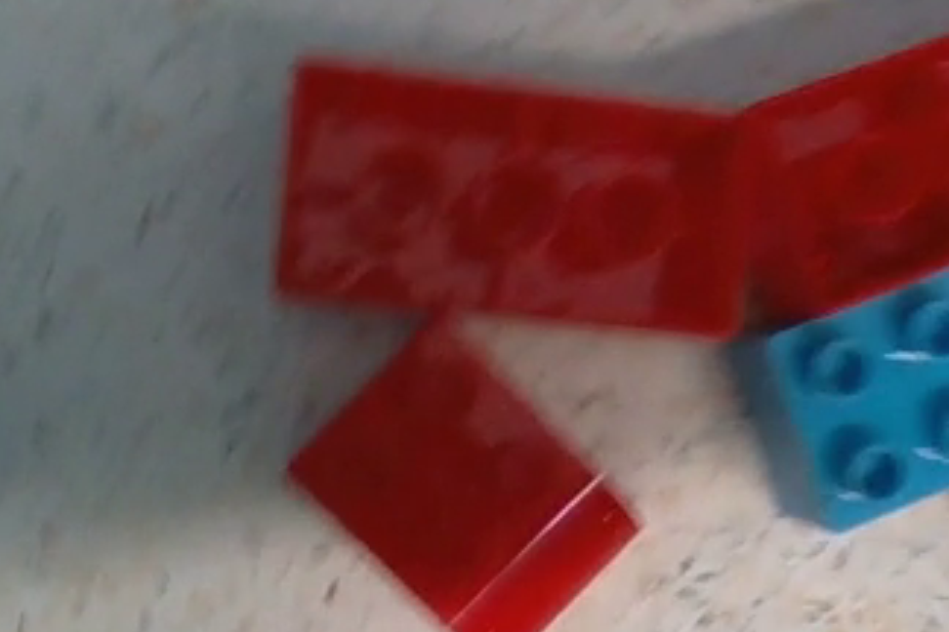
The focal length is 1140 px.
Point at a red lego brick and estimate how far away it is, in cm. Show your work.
Position in the image: (437, 466)
Endpoints: (360, 392), (567, 598)
Size in pixels = √((567 − 360)² + (598 − 392)²) = 292 px
Actual size ≈ 4.4 cm
Distance = focal length × actual size / size in pixels = 1140 × 4.4 / 292 = 17.2 cm
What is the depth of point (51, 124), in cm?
16.6
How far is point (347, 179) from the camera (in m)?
0.150
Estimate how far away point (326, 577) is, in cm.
17.6
